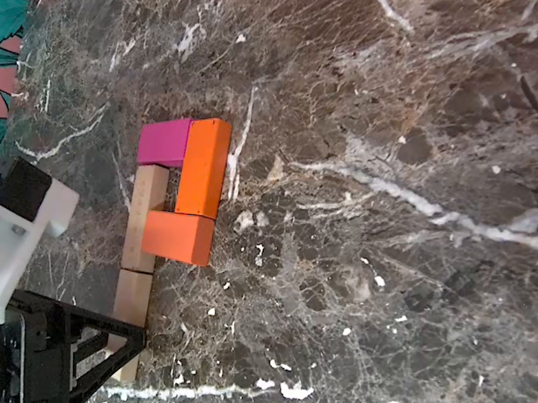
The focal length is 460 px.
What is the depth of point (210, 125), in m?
0.307
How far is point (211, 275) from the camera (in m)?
0.308
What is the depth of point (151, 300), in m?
0.350
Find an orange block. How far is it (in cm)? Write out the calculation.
Position in the image: (209, 131)
Edge pixels: (195, 214), (212, 119)
Apparent size = √((212 - 195)² + (214 - 119)²) = 97 px
Physical size ≈ 6.0 cm
Depth = focal length · physical size / apparent size = 460 · 6.0 / 97 = 28.5 cm
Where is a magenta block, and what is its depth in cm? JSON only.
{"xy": [163, 138], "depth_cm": 34.3}
